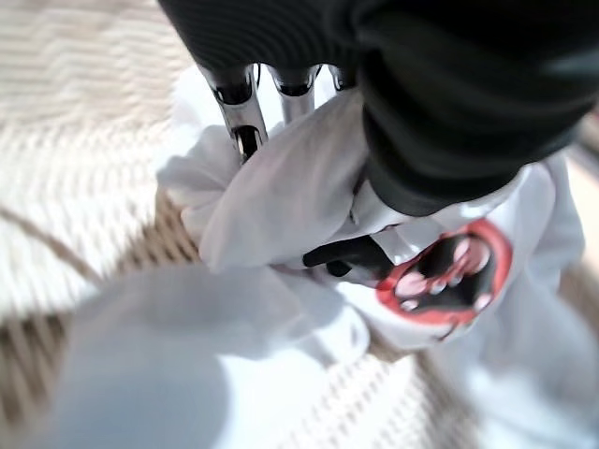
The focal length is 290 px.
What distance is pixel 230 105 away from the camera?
4.04 inches

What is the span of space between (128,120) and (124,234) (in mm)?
75

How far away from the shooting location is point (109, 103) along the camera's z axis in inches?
5.99

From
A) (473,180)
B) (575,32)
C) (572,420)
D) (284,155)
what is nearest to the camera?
(575,32)

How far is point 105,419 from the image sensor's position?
89 mm

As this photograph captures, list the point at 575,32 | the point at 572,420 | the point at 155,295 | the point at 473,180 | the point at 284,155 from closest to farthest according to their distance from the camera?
the point at 575,32
the point at 473,180
the point at 284,155
the point at 155,295
the point at 572,420

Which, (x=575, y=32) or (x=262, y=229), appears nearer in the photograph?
(x=575, y=32)

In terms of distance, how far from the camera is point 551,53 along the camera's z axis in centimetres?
4.1

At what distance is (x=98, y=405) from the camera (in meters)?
0.089

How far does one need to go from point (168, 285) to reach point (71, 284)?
0.110 feet

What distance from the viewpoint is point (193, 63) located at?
0.165m

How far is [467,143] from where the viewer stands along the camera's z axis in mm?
54

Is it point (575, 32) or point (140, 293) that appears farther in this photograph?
point (140, 293)

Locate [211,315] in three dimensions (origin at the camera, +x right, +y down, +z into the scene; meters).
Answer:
(-0.038, 0.030, 0.118)

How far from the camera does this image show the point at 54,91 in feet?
0.442

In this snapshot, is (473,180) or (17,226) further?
(17,226)

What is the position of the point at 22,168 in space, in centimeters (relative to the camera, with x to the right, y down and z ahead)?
(-11.9, -3.1, 12.4)

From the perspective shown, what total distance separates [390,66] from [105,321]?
0.383ft

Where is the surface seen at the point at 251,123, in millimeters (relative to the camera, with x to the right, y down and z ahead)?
(-21, -45, 112)

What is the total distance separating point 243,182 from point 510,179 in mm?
74

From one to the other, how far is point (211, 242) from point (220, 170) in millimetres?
41

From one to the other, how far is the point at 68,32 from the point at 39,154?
0.178 feet

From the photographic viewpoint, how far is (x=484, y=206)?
108 millimetres
